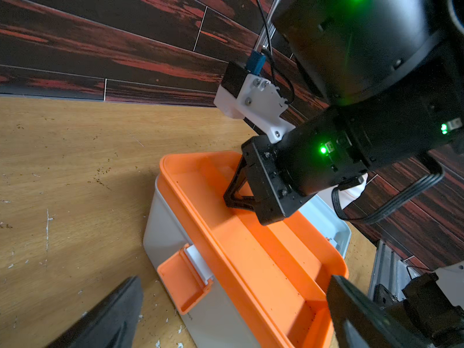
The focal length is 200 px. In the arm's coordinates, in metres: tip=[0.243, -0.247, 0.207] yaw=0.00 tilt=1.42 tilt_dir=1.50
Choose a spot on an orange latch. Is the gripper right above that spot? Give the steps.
Orange latch: pixel (183, 280)
Spot straight below the gripper: below the image
Gap right in the image: about -0.005 m
Gap up in the image: about 0.043 m
Image right, in the arm's axes = (cos(yaw), sin(yaw)) = (cos(0.00), sin(0.00)) = (1.000, 0.000)
Image up, in the arm's axes = (-sin(yaw), cos(yaw)) = (0.000, 1.000)
Move = gap right * image right + gap up * image up = -0.005 * (1.000, 0.000) + 0.043 * (0.000, 1.000) = (-0.005, 0.043) m
New position = tip + move = (0.243, -0.247) + (-0.005, 0.043) = (0.238, -0.204) m
Length of the move = sqrt((-0.005)^2 + 0.043^2) = 0.043 m
Lined up (within 0.02 m)? 0.043 >= 0.02, so no
